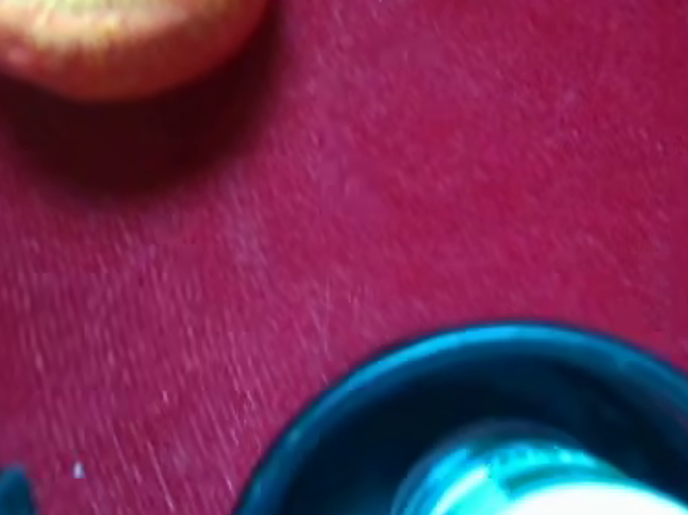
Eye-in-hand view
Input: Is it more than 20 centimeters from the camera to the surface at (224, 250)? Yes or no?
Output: yes
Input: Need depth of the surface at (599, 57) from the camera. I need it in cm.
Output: roughly 26.2 centimeters
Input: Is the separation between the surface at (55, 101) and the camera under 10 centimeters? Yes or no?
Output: no
